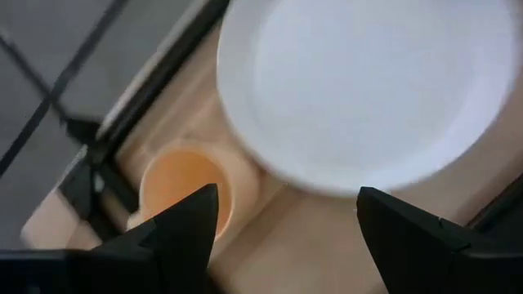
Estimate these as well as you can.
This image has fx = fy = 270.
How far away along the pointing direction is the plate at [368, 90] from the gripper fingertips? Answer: 7.9 in
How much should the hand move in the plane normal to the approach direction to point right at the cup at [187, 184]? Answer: Left: 3.6 in, then down: 2.9 in
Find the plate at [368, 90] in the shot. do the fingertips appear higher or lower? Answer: Lower
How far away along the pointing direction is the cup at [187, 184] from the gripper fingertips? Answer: 6.0 in
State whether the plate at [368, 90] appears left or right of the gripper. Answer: Right
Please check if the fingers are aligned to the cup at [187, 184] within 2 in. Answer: No
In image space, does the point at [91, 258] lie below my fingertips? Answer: Yes
